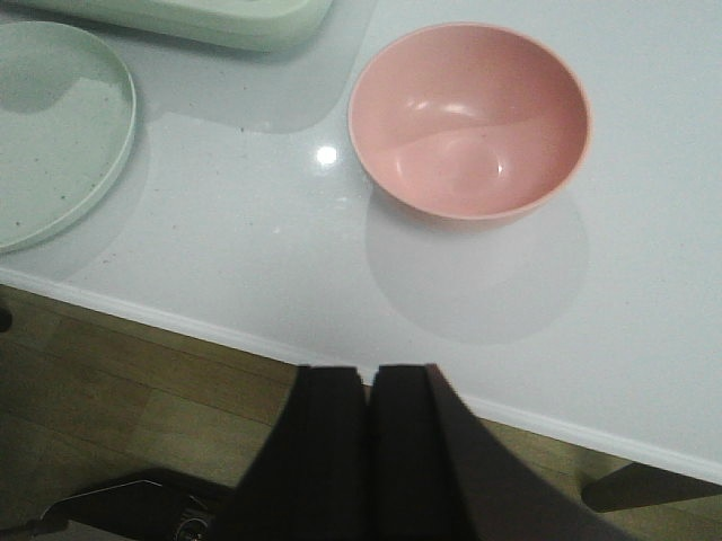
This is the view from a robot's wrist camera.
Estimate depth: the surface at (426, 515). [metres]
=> 0.072 metres.
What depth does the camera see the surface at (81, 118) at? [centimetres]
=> 38.5 centimetres.
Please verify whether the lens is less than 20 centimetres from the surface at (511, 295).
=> No.
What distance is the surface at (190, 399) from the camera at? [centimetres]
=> 110.4 centimetres.
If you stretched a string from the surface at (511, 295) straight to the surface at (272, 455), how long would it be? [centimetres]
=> 27.0 centimetres.
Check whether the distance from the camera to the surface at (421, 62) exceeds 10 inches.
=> Yes.
